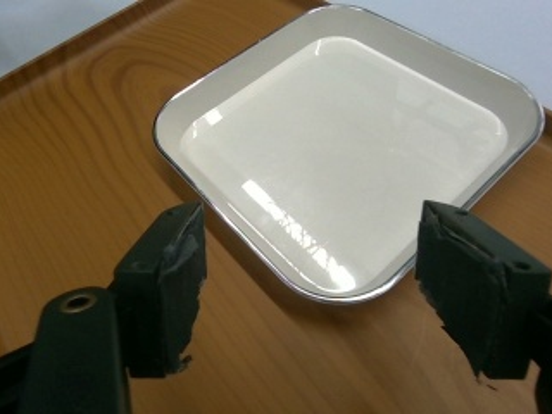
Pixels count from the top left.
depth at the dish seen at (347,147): 7.7 inches
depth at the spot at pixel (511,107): 7.2 inches
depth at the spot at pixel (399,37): 8.5 inches
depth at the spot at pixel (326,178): 7.4 inches
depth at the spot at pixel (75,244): 7.5 inches
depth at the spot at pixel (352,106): 8.3 inches
